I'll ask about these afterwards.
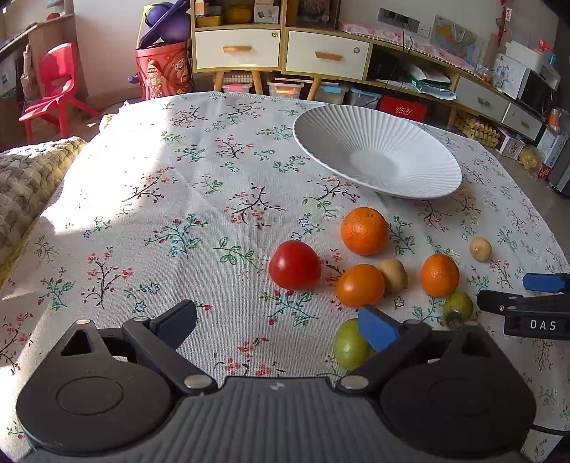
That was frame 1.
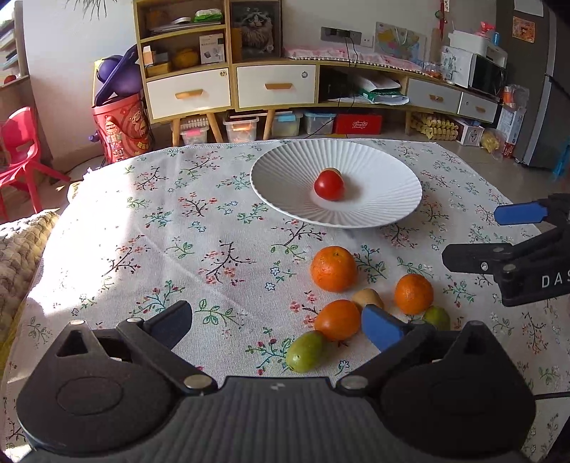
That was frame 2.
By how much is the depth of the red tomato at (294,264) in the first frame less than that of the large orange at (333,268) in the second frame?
3.7 cm.
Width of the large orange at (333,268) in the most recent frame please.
Approx. 4.2 cm.
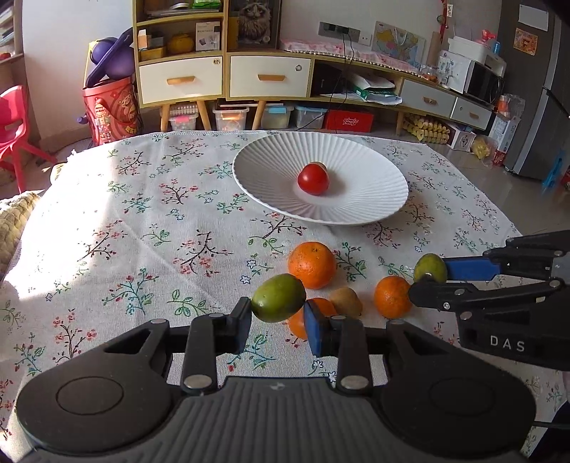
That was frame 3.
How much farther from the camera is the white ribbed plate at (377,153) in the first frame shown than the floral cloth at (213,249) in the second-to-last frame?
5.5 cm.
